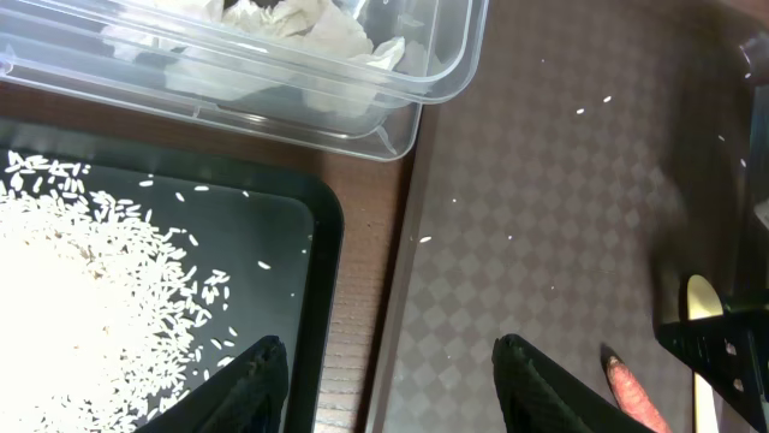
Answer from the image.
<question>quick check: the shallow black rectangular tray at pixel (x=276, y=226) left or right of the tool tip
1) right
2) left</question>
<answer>2)</answer>
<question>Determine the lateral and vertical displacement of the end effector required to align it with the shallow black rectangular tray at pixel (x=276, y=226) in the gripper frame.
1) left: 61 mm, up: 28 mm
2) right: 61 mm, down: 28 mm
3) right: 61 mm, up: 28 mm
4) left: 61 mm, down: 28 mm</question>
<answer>4)</answer>
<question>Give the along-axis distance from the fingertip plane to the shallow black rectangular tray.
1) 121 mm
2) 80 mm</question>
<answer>1)</answer>
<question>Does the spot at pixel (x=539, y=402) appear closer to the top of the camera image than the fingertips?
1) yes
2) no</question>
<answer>2)</answer>
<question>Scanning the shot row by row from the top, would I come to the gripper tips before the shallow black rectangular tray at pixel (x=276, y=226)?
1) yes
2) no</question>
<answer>2)</answer>
